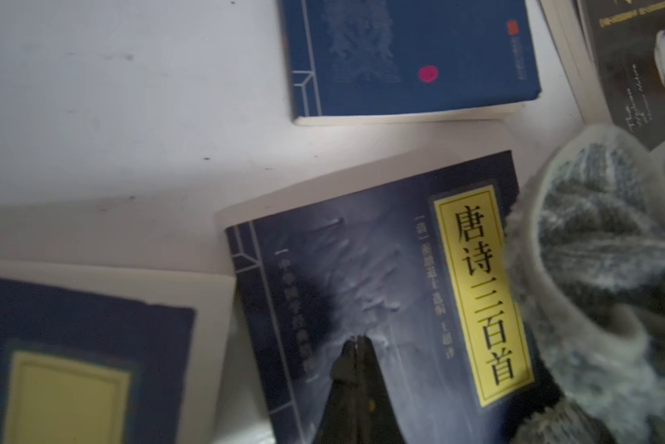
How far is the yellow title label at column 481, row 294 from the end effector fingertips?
Roughly 6.4 cm.

